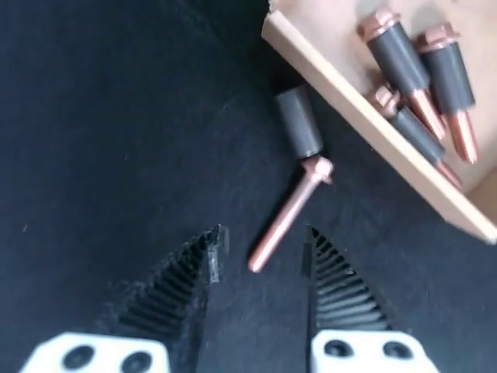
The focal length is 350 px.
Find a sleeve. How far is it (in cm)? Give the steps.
Pixel: (298, 120)
Edges: (288, 89), (310, 156)
Apparent size = √((310 - 288)² + (156 - 89)²) = 71 px
Actual size ≈ 3.8 cm
Distance from the camera = focal length · actual size / apparent size = 350 · 3.8 / 71 = 18.7 cm
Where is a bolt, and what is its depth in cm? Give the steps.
Pixel: (289, 216)
Edges: (262, 268), (324, 159)
Apparent size = √((324 - 262)² + (268 - 159)²) = 125 px
Actual size ≈ 7.6 cm
Distance from the camera = focal length · actual size / apparent size = 350 · 7.6 / 125 = 21.3 cm
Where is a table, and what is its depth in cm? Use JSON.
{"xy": [92, 117], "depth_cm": 19.7}
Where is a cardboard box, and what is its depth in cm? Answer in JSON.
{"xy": [350, 101], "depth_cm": 15.6}
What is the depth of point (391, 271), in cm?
22.2
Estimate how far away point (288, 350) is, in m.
0.226
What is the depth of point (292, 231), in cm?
21.4
